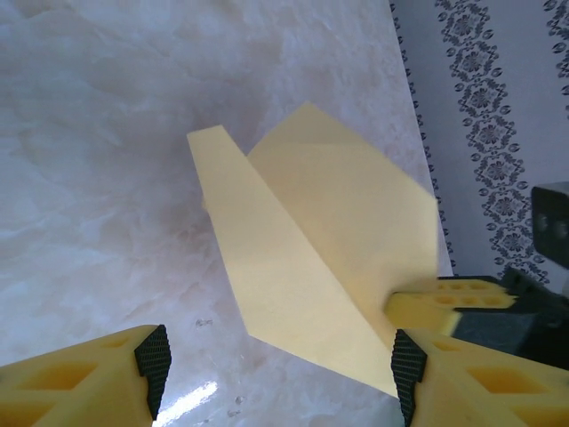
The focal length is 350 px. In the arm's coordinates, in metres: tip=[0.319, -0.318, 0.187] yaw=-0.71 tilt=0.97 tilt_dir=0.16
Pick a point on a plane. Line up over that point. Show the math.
Plane: at (311, 258)
Where the gripper would land: (94, 316)
Error right in the image ≈ 0.062 m
Error up in the image ≈ 0.031 m
Image right, in the arm's axes = (cos(yaw), sin(yaw)) = (cos(-0.71), sin(-0.71)) = (0.758, -0.652)
Image up, in the arm's axes = (-sin(yaw), cos(yaw)) = (0.652, 0.758)
Move = error right × image right + error up × image up = 0.062 × (0.758, -0.652) + 0.031 × (0.652, 0.758) = (0.067, -0.017) m
Goal = tip + move = (0.319, -0.318) + (0.067, -0.017) = (0.386, -0.335) m
Distance to move = √(0.067² + (-0.017)²) = 0.069 m
Lined up to begin with (within 0.02 m)? 0.069 ≥ 0.02, so no
